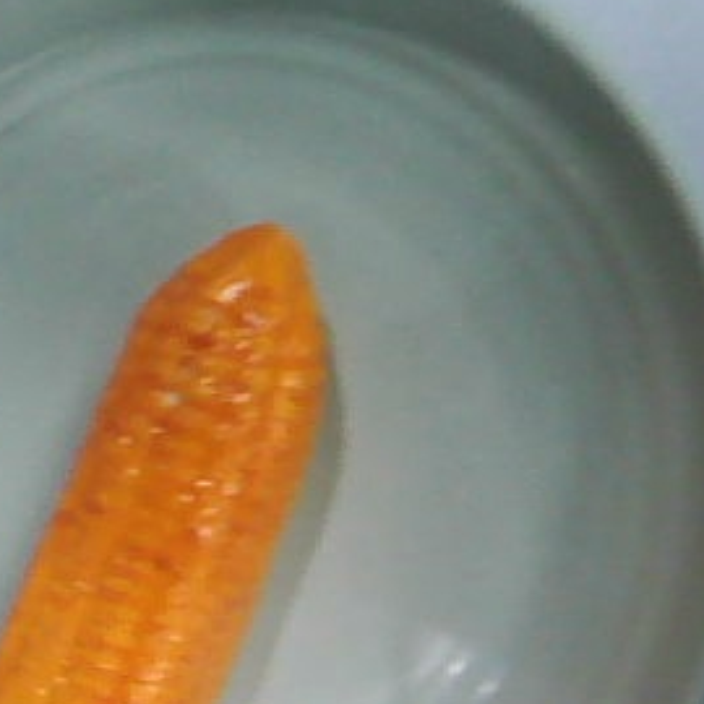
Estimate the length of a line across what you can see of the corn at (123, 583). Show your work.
Actual size ≈ 3.8 cm
Opposite edges: (37, 550), (247, 630)
Size in pixels = √((247 - 37)² + (630 - 550)²) = 225 px
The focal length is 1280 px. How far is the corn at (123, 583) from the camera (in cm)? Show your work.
Depth = focal length · actual size / size in pixels = 1280 · 3.8 / 225 = 21.6 cm
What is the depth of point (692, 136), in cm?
22.2
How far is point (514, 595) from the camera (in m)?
0.236
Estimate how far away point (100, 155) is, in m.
0.239
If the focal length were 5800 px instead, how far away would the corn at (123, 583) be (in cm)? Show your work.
Depth = focal length · actual size / size in pixels = 5800 · 3.8 / 225 = 98.0 cm
